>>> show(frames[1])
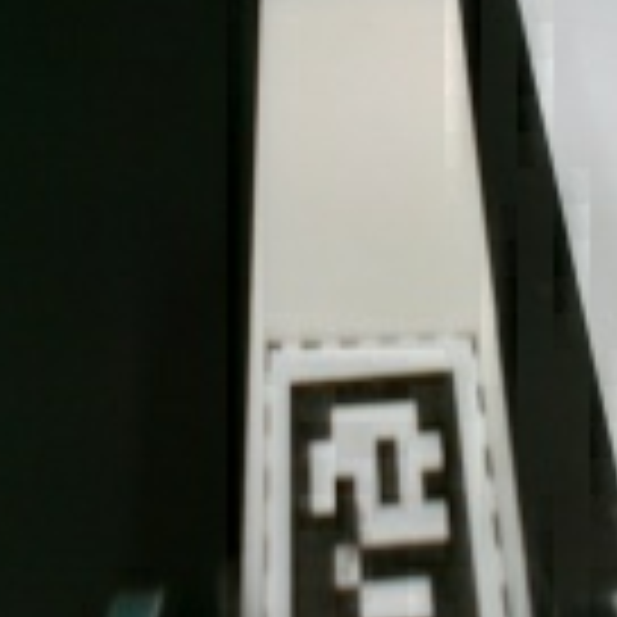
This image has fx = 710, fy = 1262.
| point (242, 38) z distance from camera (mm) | 155 |
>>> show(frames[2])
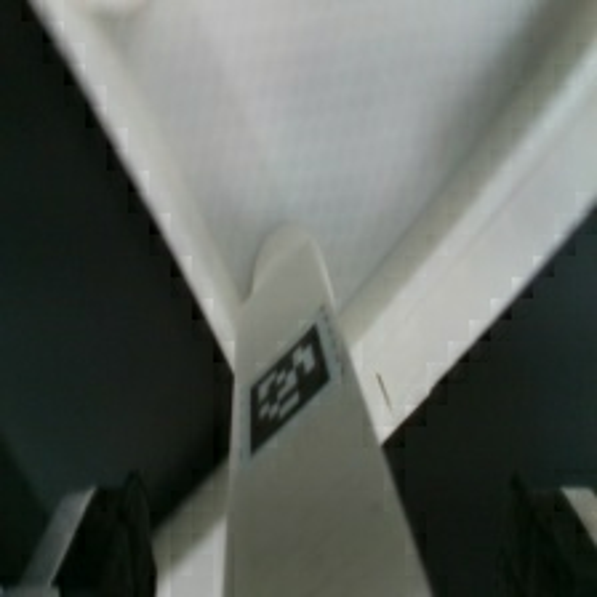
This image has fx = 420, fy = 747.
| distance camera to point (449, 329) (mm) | 167 |
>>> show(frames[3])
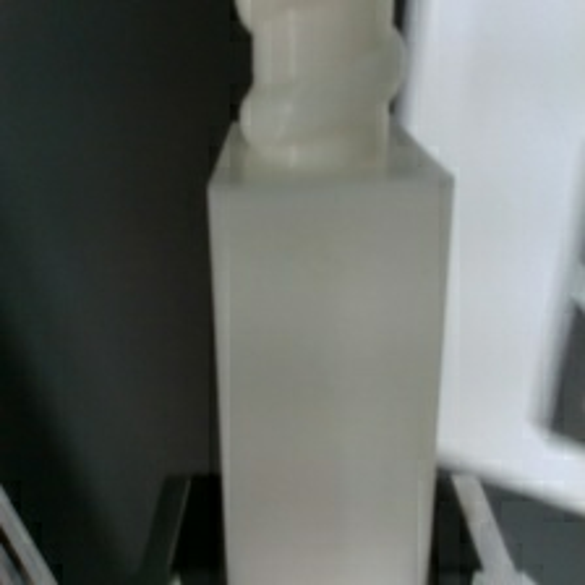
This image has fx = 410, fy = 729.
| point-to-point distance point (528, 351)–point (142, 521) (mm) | 140 |
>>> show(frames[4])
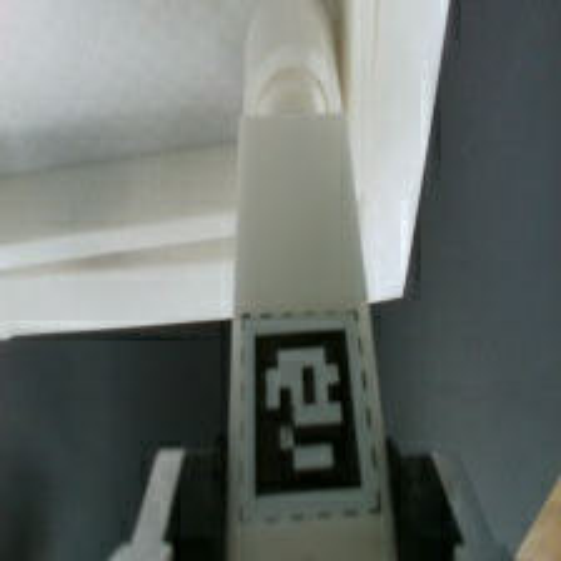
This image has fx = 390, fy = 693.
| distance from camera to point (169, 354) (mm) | 230 |
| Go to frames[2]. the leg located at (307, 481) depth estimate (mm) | 83 |
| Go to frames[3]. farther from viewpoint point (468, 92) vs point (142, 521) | point (142, 521) |
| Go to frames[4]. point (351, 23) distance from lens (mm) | 122 |
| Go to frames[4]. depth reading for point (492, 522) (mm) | 331 |
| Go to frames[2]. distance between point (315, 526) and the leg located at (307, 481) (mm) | 8 |
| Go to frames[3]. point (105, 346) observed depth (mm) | 140 |
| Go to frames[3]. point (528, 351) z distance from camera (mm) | 136 |
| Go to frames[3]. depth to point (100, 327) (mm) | 138 |
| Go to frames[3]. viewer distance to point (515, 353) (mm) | 137 |
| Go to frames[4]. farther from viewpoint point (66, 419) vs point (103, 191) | point (66, 419) |
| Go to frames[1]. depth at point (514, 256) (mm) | 129 |
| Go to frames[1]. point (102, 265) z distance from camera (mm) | 136 |
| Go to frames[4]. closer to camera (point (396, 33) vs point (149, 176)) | point (396, 33) |
